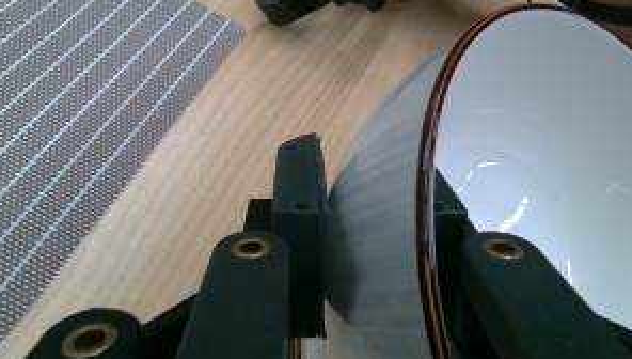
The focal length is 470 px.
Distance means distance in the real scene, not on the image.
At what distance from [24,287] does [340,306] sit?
14.9 cm

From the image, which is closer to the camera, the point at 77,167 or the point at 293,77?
the point at 77,167

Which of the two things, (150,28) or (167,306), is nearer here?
(167,306)

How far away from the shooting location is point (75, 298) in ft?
0.610

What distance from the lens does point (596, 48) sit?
0.514 feet

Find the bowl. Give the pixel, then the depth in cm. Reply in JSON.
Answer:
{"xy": [592, 182], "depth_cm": 18.2}

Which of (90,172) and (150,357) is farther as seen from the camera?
(90,172)

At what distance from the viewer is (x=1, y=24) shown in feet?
0.715

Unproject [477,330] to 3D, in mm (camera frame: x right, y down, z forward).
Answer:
(24, 23, 72)

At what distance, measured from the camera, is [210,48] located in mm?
259

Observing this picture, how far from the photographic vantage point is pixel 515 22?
0.459ft

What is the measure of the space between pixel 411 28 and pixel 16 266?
281 mm

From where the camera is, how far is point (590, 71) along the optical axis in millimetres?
164

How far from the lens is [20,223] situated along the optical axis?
18.8 cm

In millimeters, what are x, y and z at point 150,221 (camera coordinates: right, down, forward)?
(-75, 19, 209)

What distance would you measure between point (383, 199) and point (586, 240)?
13.9cm

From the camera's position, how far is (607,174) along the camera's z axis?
18.0 cm
